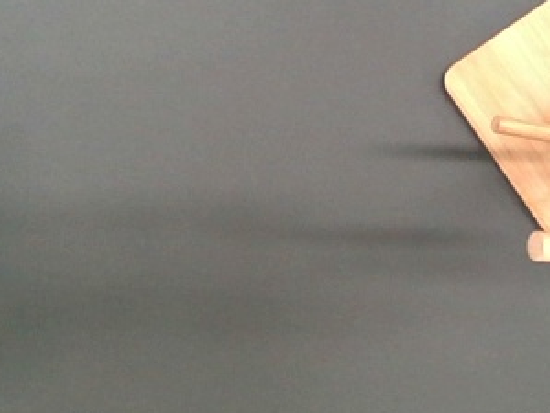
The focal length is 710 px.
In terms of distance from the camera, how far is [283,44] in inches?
21.93

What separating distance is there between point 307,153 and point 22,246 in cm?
27.5

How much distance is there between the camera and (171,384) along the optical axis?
67.4 cm

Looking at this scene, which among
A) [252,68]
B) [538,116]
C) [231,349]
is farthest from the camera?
[231,349]

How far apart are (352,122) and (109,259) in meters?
0.251

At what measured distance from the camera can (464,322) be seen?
0.598 m

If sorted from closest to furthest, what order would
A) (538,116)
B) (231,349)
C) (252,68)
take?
(538,116)
(252,68)
(231,349)

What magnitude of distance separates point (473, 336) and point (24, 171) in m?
0.414

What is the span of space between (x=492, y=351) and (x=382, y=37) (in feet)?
0.929

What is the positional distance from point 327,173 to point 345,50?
101 mm

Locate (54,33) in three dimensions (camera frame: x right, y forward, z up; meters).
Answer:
(-0.178, 0.592, 0.141)

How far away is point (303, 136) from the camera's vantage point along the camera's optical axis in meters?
0.577

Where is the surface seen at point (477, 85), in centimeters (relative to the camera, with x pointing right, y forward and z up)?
(15.3, 52.3, 9.2)

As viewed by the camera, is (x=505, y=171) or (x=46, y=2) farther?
(x=46, y=2)

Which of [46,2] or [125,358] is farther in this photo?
[125,358]

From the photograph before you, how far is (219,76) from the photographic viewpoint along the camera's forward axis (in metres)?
0.575

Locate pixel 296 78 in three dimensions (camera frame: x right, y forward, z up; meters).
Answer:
(0.018, 0.563, 0.102)

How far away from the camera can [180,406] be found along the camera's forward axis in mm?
680

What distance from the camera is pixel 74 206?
2.089ft

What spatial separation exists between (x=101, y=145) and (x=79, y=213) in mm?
67

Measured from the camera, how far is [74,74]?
599 millimetres

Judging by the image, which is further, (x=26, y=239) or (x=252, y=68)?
(x=26, y=239)

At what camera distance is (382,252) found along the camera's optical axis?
59.3cm
